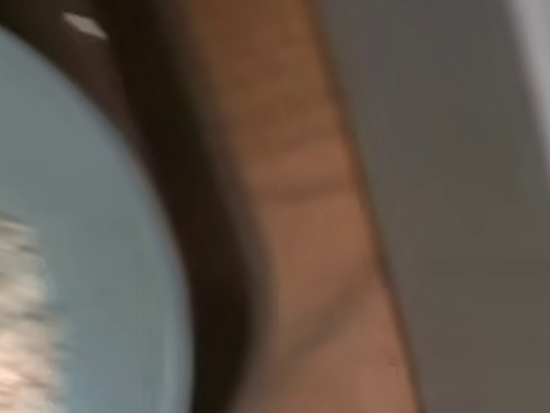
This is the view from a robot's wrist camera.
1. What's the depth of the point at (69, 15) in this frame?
It's roughly 17.1 centimeters from the lens.
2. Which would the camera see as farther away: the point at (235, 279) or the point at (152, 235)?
The point at (235, 279) is further away.
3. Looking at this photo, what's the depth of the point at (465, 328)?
Maybe 19.4 centimeters.
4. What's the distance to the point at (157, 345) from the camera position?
Its depth is about 13.3 centimeters.
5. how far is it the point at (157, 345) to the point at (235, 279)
roughly 5.6 centimeters
